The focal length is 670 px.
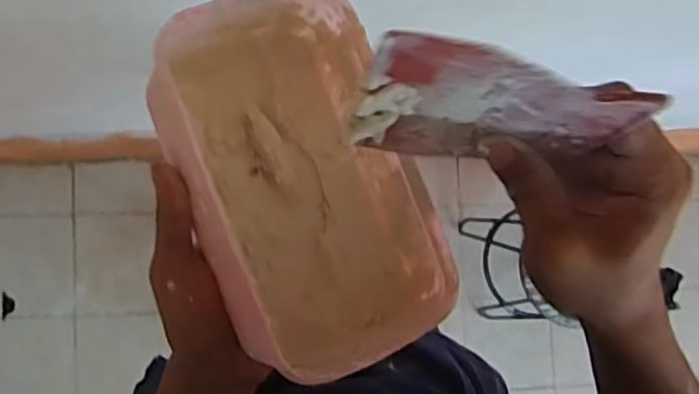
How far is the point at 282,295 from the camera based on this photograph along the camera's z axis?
378 millimetres

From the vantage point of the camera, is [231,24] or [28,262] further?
[28,262]

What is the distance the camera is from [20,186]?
76.16 inches

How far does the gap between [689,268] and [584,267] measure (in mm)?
2614

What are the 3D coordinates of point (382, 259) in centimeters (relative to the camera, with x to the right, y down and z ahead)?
(1.9, 3.6, 38.8)

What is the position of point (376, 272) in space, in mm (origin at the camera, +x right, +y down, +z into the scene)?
(15, 43, 387)

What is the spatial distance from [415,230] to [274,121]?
3.97 inches

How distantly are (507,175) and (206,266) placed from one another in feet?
0.54

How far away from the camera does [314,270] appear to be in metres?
0.38

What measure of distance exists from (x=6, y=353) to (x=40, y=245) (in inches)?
12.94

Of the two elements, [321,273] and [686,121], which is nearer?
[321,273]

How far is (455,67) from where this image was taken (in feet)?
0.79

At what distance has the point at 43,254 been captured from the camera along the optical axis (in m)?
1.96

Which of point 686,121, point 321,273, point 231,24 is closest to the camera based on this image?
point 231,24

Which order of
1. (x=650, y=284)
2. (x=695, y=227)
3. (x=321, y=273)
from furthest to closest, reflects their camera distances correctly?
(x=695, y=227) → (x=321, y=273) → (x=650, y=284)

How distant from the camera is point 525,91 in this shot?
25.0cm

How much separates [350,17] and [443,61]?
0.13 m

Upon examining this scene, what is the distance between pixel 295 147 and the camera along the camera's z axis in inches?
15.05

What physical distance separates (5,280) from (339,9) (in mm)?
1900

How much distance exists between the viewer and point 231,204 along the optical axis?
37.7 cm

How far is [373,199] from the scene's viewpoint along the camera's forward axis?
388mm

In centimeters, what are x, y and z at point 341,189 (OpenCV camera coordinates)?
(-0.4, -0.4, 38.7)

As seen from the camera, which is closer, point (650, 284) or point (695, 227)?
point (650, 284)
